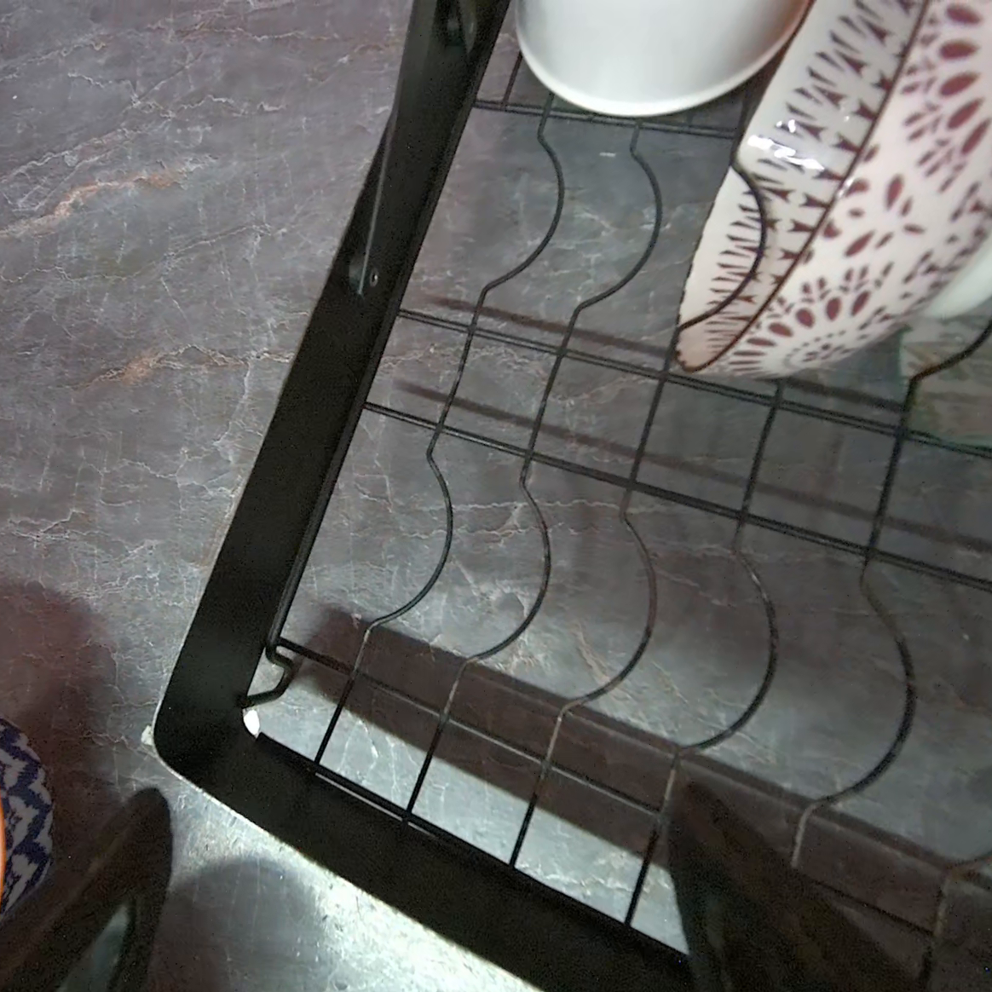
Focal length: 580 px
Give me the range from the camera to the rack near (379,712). The camera is 8.8 inches from the rack near (379,712).
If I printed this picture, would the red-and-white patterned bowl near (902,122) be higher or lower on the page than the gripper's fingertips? In the picture, the red-and-white patterned bowl near (902,122) appears higher than the gripper's fingertips.
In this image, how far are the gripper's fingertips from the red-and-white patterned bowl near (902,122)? It's 5.9 inches.
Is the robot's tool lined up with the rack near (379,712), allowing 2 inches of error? no
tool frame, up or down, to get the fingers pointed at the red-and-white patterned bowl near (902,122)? In the gripper's own frame, pointing straight at the red-and-white patterned bowl near (902,122) requires the gripper to move up.
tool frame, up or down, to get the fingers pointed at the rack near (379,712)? In the gripper's frame, pointing straight at the rack near (379,712) requires the gripper to move down.
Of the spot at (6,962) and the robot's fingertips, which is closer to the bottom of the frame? The spot at (6,962) is closer to the bottom edge than the robot's fingertips.
